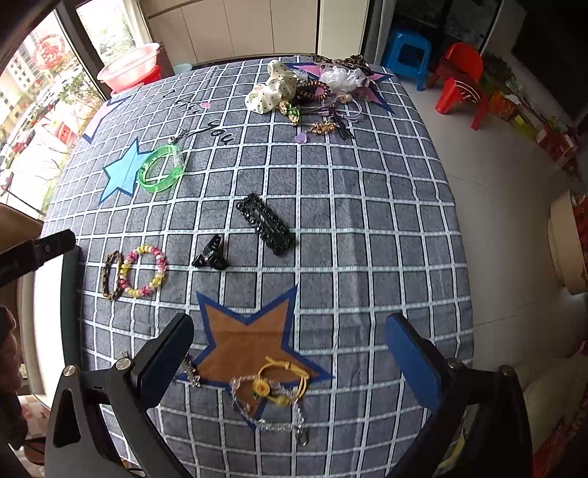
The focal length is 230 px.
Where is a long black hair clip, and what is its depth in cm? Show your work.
Location: (265, 223)
Edges: (255, 232), (277, 215)
Span in pixels = √((277 - 255)² + (232 - 215)²) = 28 px
Physical span ≈ 3.1 cm
Distance = focal length · physical span / span in pixels = 230 · 3.1 / 28 = 25.5 cm
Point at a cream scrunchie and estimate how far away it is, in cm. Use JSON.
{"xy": [272, 90], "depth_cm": 26.6}
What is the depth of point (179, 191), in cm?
26.4
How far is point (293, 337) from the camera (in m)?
0.215
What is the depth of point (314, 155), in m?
0.277
